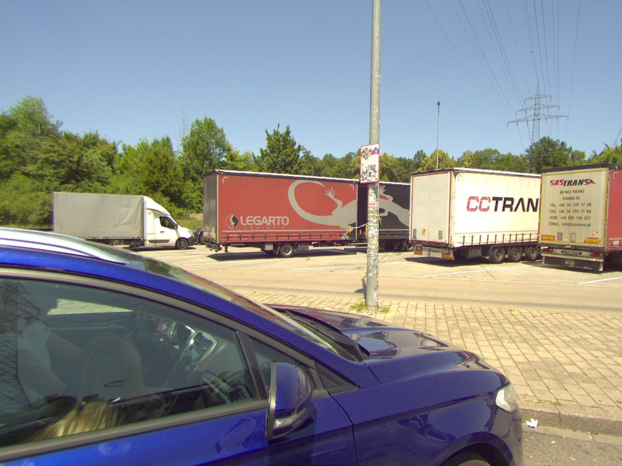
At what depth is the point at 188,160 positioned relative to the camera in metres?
42.4

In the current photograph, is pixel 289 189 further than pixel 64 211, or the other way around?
pixel 64 211

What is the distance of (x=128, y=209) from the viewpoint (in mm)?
22140

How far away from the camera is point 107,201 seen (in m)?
21.7

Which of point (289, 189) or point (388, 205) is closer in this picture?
point (289, 189)

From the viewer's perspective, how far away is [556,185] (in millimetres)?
15374

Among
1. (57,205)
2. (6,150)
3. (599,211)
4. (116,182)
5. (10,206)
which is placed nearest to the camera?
(599,211)

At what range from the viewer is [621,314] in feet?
20.6

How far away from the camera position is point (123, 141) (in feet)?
148

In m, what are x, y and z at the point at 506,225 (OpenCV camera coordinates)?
(9.05, -0.35, 17.44)

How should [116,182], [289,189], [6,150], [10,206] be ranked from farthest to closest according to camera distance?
[6,150]
[116,182]
[10,206]
[289,189]

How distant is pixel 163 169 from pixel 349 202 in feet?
77.6

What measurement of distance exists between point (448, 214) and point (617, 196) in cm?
631

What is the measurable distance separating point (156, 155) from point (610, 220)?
119ft

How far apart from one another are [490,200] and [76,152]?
119 ft

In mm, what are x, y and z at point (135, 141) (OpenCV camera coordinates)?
(-20068, -10029, 44601)

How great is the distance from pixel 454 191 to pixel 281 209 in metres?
8.11

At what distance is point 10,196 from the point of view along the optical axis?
29.2 meters

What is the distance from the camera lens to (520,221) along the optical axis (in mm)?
17905

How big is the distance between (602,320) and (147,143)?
4746cm

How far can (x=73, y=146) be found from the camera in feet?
127

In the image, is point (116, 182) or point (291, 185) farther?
point (116, 182)

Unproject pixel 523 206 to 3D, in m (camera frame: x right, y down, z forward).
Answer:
(10.18, -1.21, 18.02)
